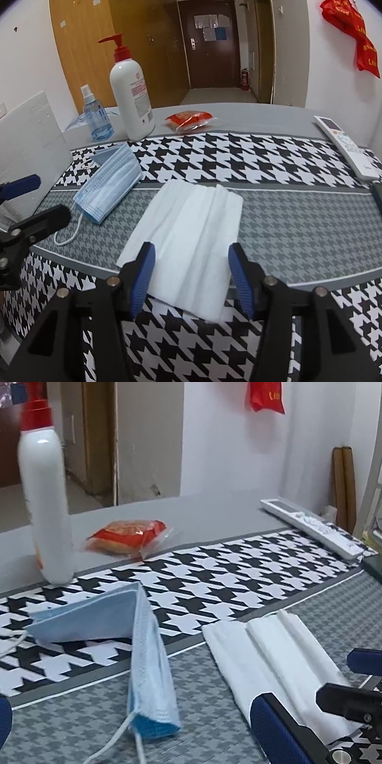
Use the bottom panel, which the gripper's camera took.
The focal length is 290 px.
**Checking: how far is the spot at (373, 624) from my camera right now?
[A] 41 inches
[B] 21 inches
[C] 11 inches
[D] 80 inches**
[C] 11 inches

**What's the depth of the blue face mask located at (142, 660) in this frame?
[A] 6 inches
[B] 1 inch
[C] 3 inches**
[A] 6 inches

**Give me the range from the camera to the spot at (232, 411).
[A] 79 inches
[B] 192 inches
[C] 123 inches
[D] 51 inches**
[D] 51 inches

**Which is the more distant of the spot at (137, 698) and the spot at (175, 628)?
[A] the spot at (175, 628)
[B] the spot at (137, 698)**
[A] the spot at (175, 628)

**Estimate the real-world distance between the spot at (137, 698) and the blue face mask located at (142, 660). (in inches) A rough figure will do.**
1 inch

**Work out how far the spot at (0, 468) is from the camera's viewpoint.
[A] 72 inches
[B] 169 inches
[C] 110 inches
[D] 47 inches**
[C] 110 inches

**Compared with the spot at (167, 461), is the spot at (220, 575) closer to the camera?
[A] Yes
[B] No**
[A] Yes

